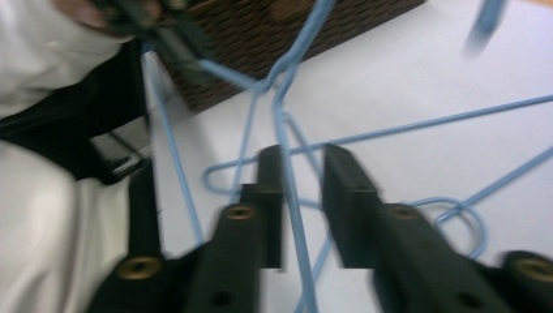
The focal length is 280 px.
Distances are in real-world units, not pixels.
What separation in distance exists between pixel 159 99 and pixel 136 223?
0.631 ft

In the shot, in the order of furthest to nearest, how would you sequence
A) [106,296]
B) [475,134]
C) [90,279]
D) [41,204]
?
1. [41,204]
2. [90,279]
3. [475,134]
4. [106,296]

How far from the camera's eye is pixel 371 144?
0.27 metres

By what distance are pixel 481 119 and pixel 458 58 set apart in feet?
0.32

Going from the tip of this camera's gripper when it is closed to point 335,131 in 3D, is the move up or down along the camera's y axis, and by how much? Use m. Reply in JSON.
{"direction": "up", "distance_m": 0.036}

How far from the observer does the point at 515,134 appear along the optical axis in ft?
0.78

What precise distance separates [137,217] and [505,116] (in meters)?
0.39

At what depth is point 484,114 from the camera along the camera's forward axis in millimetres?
259

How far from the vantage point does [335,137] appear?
0.957 feet

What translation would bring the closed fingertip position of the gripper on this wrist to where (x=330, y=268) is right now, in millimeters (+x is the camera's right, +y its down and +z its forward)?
(33, 76, 101)

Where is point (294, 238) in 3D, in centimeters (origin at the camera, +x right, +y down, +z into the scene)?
(1.6, 6.7, 23.3)

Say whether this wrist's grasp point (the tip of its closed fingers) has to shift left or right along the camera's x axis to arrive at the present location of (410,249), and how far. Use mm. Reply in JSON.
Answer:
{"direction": "right", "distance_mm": 19}

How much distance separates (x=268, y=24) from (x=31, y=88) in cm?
30.2

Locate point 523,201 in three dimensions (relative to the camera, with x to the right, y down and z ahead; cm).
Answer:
(18.0, 3.2, 20.4)

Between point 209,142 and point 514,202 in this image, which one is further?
point 209,142

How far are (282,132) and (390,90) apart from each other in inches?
5.06

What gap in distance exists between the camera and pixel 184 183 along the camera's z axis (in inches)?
12.09

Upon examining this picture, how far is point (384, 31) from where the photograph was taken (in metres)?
0.38

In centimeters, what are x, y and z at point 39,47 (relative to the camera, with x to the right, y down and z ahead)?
(-25.3, -11.8, 30.2)

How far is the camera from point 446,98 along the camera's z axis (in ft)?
0.93

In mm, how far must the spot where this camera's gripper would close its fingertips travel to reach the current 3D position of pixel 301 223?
136

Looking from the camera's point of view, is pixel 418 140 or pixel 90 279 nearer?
pixel 418 140

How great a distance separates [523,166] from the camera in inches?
8.60

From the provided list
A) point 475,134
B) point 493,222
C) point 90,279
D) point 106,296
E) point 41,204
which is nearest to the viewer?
point 106,296

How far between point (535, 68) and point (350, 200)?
1.061 ft

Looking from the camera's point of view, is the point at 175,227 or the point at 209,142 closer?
the point at 175,227

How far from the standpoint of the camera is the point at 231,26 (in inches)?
12.84
